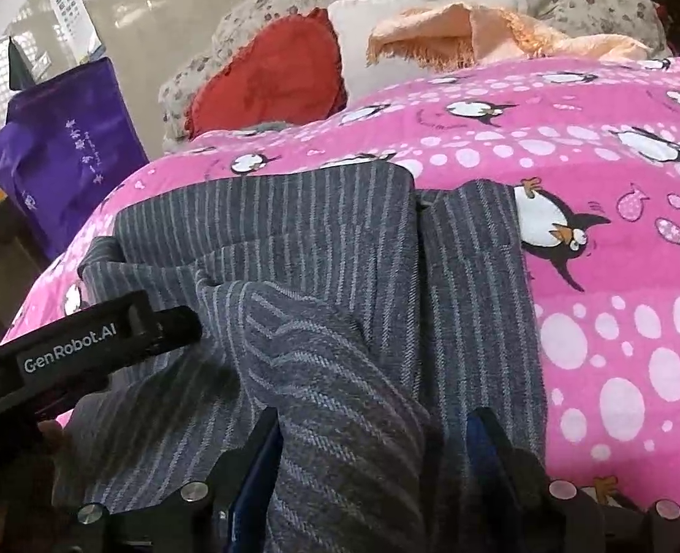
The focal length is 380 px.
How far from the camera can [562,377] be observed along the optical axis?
0.383ft

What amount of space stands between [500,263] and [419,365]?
2.13 inches

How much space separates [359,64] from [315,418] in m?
0.706

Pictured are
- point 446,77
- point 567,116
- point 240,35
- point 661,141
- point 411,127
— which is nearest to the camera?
point 661,141

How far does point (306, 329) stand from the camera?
0.398 feet

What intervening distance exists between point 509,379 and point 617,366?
1.81 inches

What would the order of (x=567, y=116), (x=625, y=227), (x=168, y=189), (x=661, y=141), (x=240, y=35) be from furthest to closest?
(x=240, y=35), (x=168, y=189), (x=567, y=116), (x=661, y=141), (x=625, y=227)

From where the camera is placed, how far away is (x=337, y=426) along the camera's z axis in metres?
0.088

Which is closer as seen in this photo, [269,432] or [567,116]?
[269,432]

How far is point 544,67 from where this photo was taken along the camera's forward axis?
0.301m

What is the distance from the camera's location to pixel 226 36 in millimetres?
822

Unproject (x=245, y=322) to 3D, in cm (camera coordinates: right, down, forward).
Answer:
(-3.6, 1.7, 14.2)

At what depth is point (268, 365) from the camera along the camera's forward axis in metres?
0.125

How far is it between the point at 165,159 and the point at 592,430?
428 mm

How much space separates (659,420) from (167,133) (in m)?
1.151

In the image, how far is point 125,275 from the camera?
181 millimetres

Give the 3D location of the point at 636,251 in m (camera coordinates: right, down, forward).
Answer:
(0.129, -0.016, 0.130)

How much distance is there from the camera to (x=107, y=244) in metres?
0.207

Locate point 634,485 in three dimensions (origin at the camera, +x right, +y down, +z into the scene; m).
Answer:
(0.095, 0.066, 0.081)

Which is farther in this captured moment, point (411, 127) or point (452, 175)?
point (411, 127)

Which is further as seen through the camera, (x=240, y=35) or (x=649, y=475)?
(x=240, y=35)

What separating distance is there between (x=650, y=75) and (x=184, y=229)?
0.417m

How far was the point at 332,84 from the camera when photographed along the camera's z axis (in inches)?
27.53
